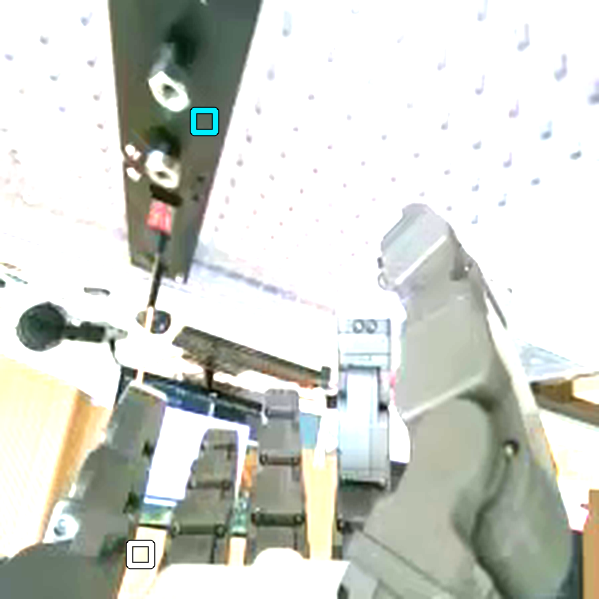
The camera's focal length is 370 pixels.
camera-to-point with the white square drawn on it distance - 95 inches
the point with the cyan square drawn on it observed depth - 9 inches
